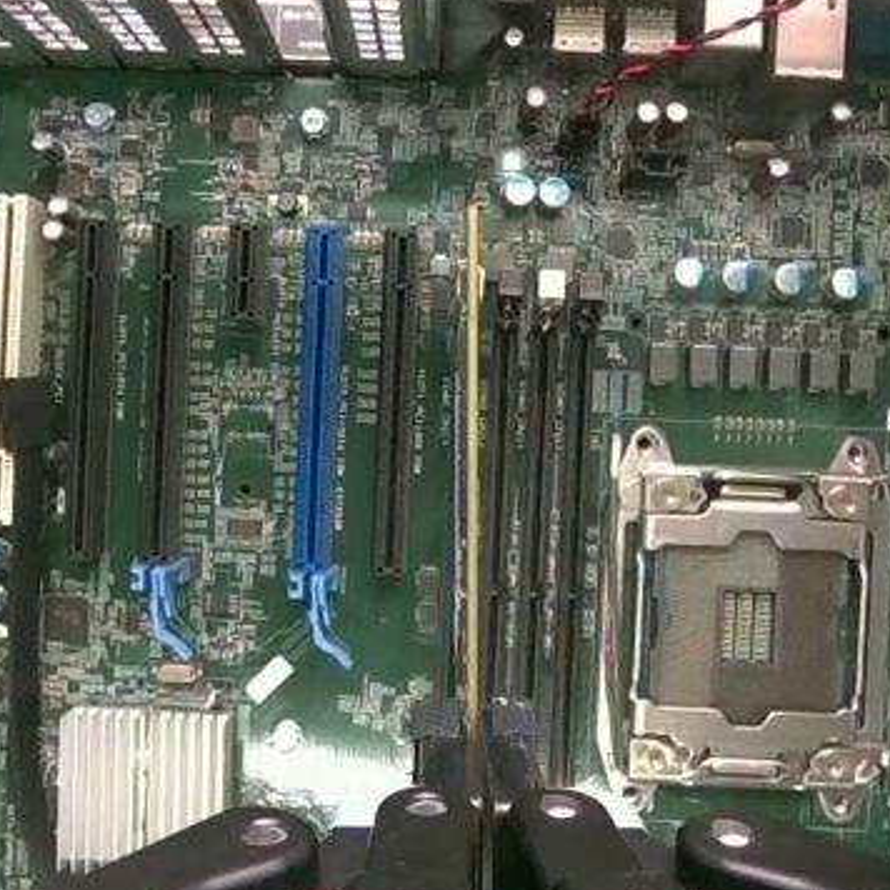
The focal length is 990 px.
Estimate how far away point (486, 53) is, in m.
0.266
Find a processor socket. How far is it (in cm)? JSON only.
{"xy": [743, 643], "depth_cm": 26.0}
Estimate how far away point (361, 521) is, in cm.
26.5
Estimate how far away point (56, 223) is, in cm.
25.6
